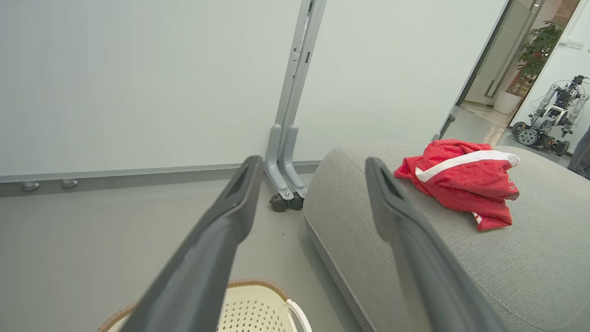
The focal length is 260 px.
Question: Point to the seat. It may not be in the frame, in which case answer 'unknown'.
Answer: 521,264

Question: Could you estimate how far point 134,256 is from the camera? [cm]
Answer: 62.6 cm.

